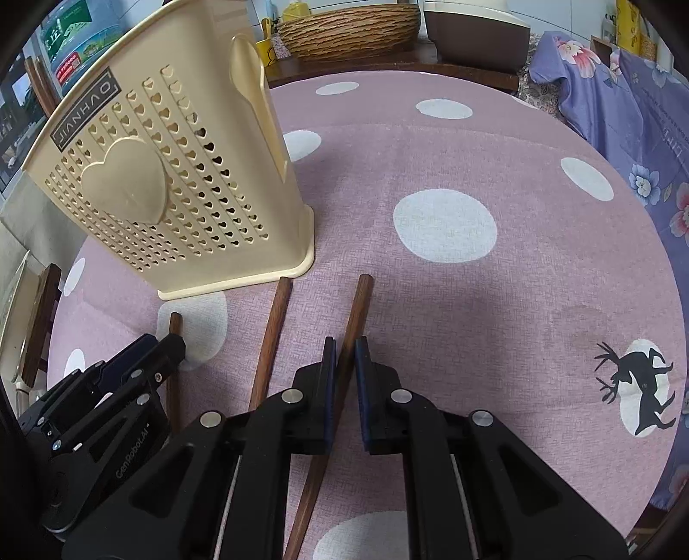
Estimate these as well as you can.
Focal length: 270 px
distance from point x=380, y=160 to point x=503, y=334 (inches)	6.6
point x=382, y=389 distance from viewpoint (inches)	3.3
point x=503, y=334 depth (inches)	4.6
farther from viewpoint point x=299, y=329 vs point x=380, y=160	point x=380, y=160
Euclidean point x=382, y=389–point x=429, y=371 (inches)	1.7
